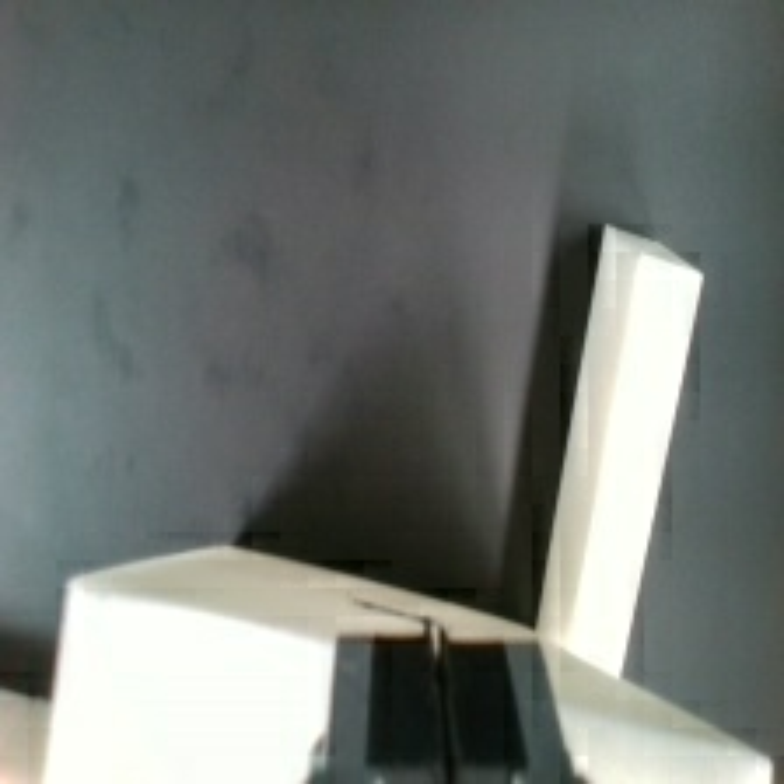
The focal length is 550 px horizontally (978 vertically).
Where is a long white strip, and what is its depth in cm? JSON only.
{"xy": [642, 306], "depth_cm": 17.6}
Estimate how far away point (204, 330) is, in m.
0.203
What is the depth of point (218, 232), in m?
0.197
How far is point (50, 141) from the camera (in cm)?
18.9
